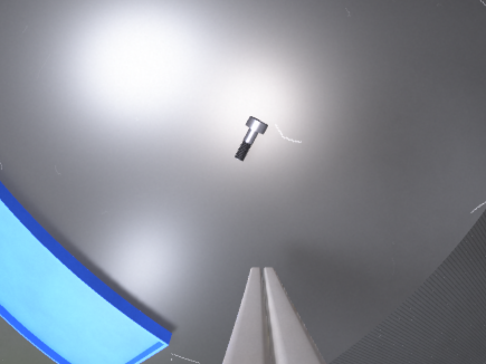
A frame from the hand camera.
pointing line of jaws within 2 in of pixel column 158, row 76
no
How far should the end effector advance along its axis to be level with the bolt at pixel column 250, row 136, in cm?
Around 3.2 cm to go.
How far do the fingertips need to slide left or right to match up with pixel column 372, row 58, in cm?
Roughly 6.5 cm to the right.
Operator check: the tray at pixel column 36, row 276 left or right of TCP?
Confirmed: left.
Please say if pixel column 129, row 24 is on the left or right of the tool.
Left, that's it.
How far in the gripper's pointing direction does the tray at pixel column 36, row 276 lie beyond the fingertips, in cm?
Around 5.4 cm to go.
